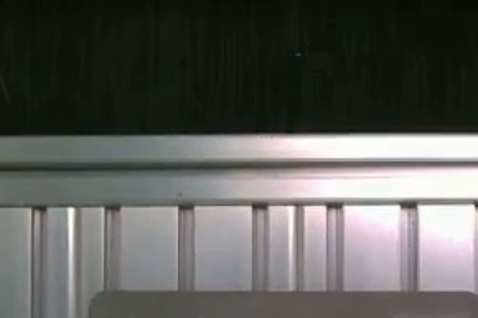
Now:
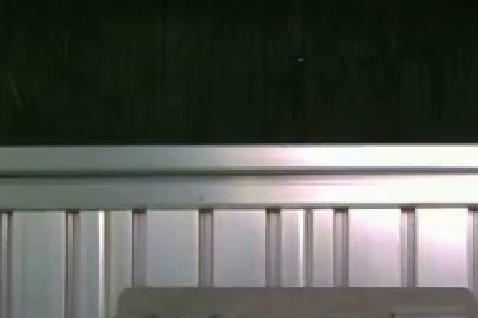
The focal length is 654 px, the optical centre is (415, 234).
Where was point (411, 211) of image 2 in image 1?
[412, 208]
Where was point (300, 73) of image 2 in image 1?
[297, 68]
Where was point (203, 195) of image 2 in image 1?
[183, 190]
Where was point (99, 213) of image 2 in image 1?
[69, 210]
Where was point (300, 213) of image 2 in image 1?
[290, 209]
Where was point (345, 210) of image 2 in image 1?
[339, 206]
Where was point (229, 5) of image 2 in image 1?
out of view
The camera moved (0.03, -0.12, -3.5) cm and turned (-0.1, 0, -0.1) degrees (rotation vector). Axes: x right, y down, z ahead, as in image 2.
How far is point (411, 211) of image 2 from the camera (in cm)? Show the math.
Same point in image 1: (412, 208)
Lens distortion: small
Corrected for the turn = (412, 208) rotated by (0.1, 0, 0.1) degrees = (412, 207)
Shift in y = 207 - 211 = -4 px, too small to triangulate
Estimated depth ≈ 38.5 cm
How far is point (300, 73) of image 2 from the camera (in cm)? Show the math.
Same point in image 1: (297, 68)
Lens distortion: small
Corrected for the turn = (297, 68) rotated by (0.1, 0, 0.1) degrees = (297, 67)
Shift in y = 67 - 73 = -6 px, too small to triangulate
Estimated depth ≈ 119.0 cm
